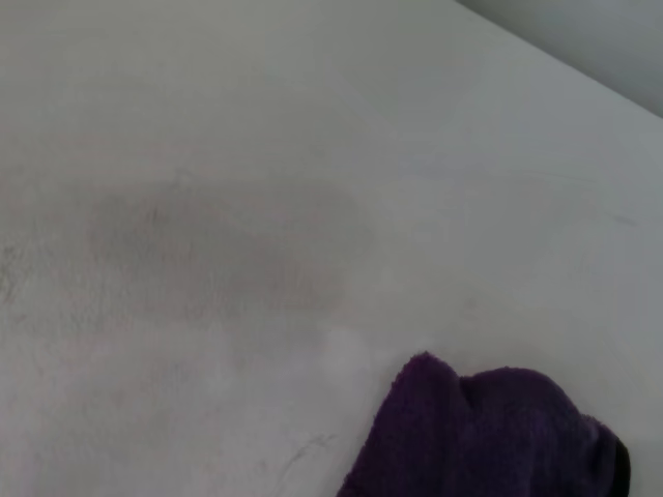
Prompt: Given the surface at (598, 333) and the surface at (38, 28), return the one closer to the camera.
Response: The surface at (598, 333)

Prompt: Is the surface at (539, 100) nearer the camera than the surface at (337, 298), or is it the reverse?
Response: The surface at (337, 298)

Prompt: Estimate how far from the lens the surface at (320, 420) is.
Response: About 0.215 meters

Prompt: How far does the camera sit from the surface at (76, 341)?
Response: About 0.221 meters

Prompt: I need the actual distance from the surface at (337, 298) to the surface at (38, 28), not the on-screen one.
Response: About 0.197 meters

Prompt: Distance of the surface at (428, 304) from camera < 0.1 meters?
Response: No

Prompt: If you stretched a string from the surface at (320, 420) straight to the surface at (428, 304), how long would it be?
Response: About 0.062 meters

